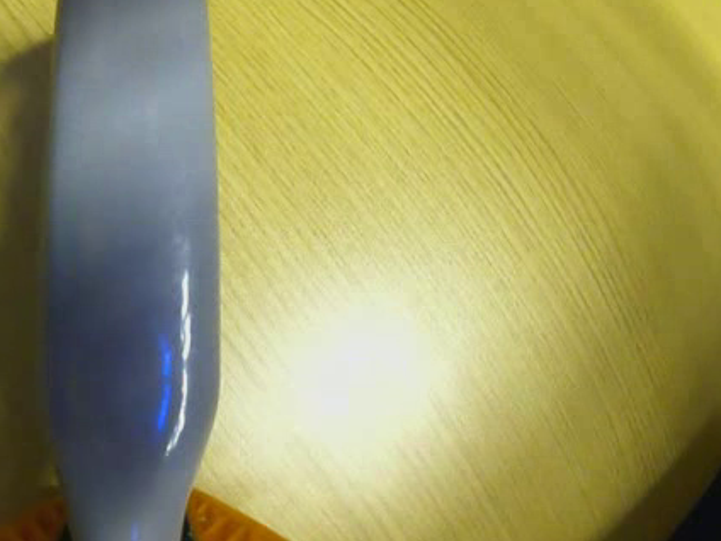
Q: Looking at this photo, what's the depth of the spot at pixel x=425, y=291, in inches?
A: 6.9 inches
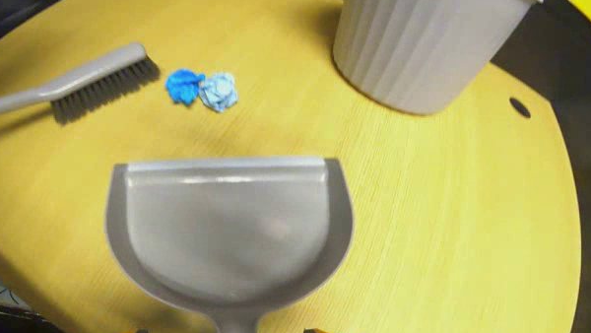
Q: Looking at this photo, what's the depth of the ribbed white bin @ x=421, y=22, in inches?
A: 10.1 inches
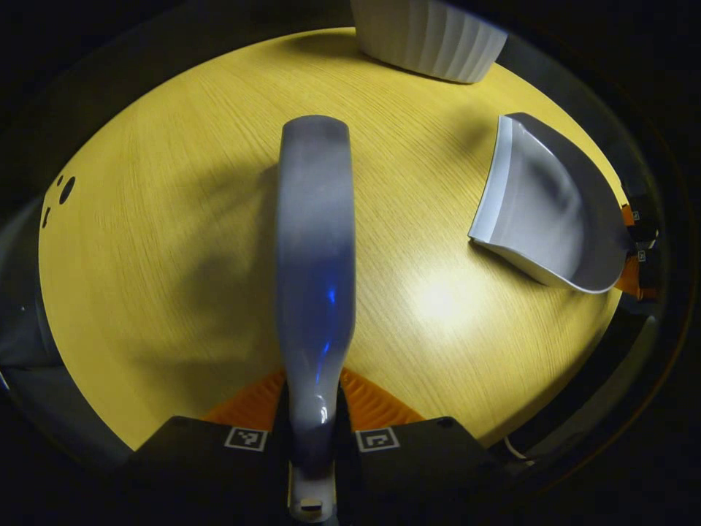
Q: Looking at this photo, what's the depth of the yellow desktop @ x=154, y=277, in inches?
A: 4.8 inches
